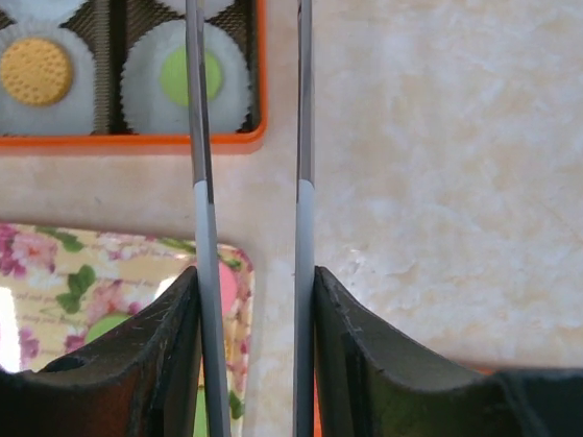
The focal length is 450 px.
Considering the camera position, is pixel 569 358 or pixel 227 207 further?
pixel 569 358

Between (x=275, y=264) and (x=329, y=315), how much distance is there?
0.790 feet

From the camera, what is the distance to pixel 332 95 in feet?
1.149

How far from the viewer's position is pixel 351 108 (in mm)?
352

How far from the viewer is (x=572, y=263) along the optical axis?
36.9 cm

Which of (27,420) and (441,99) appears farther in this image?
(441,99)

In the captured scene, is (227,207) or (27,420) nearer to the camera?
(27,420)

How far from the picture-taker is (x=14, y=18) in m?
0.308

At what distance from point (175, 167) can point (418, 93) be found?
19.8cm

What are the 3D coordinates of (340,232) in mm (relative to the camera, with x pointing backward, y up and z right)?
(-349, -10, 37)

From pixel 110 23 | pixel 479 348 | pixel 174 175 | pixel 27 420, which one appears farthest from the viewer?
pixel 479 348

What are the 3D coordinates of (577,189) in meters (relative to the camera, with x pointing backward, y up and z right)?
(-0.370, 0.024, 0.230)

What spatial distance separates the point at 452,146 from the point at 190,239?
0.709 ft

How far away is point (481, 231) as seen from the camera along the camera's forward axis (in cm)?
36.1

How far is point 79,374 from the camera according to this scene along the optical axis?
0.213ft

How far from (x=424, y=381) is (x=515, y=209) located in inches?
13.42

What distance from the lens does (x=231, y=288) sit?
0.329m

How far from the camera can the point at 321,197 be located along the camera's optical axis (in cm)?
34.8

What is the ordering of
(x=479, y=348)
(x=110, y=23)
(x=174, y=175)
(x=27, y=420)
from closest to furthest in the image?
(x=27, y=420) < (x=110, y=23) < (x=174, y=175) < (x=479, y=348)

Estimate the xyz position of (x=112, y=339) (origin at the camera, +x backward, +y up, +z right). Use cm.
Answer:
(-8.6, -2.4, -3.5)

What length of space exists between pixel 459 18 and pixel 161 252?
298 millimetres

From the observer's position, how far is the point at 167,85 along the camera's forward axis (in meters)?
0.326

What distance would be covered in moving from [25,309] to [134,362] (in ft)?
0.988
